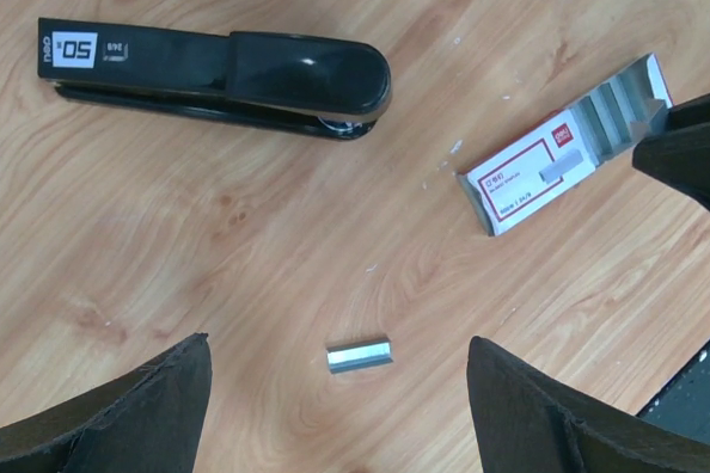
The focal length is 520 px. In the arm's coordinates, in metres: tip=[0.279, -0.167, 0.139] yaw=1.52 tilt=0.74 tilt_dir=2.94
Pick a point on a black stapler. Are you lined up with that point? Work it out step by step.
Black stapler: pixel (300, 84)
Where the gripper would land if lowered straight down: (305, 278)
Error right in the picture ≈ -0.007 m
Error up in the picture ≈ 0.086 m
Picture right, in the arm's axes = (cos(yaw), sin(yaw)) = (cos(1.52), sin(1.52)) = (0.051, 0.999)
Picture up, in the arm's axes = (-sin(yaw), cos(yaw)) = (-0.999, 0.051)
Move = error right × picture right + error up × picture up = -0.007 × (0.051, 0.999) + 0.086 × (-0.999, 0.051) = (-0.086, -0.003) m
New position = tip + move = (0.279, -0.167) + (-0.086, -0.003) = (0.193, -0.170) m
Length of the move = √((-0.086)² + (-0.003)²) = 0.086 m
Lined up (within 0.02 m)? 0.086 ≥ 0.02, so no
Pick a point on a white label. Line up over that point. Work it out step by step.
White label: pixel (74, 44)
Where the gripper would land if lowered straight down: (305, 278)
Error right in the picture ≈ -0.096 m
Error up in the picture ≈ 0.102 m
Picture right, in the arm's axes = (cos(yaw), sin(yaw)) = (cos(1.52), sin(1.52)) = (0.051, 0.999)
Picture up, in the arm's axes = (-sin(yaw), cos(yaw)) = (-0.999, 0.051)
Move = error right × picture right + error up × picture up = -0.096 × (0.051, 0.999) + 0.102 × (-0.999, 0.051) = (-0.107, -0.091) m
New position = tip + move = (0.279, -0.167) + (-0.107, -0.091) = (0.172, -0.258) m
Length of the move = √((-0.107)² + (-0.091)²) = 0.140 m
Already lined up (within 0.02 m)? 0.140 ≥ 0.02, so no
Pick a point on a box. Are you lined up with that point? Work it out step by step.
Box: pixel (595, 130)
Where the gripper would land if lowered straight down: (305, 278)
Error right in the picture ≈ 0.157 m
Error up in the picture ≈ 0.082 m
Picture right, in the arm's axes = (cos(yaw), sin(yaw)) = (cos(1.52), sin(1.52)) = (0.051, 0.999)
Picture up, in the arm's axes = (-sin(yaw), cos(yaw)) = (-0.999, 0.051)
Move = error right × picture right + error up × picture up = 0.157 × (0.051, 0.999) + 0.082 × (-0.999, 0.051) = (-0.074, 0.161) m
New position = tip + move = (0.279, -0.167) + (-0.074, 0.161) = (0.205, -0.006) m
Length of the move = √((-0.074)² + 0.161²) = 0.177 m
Lined up (within 0.02 m)? 0.177 ≥ 0.02, so no
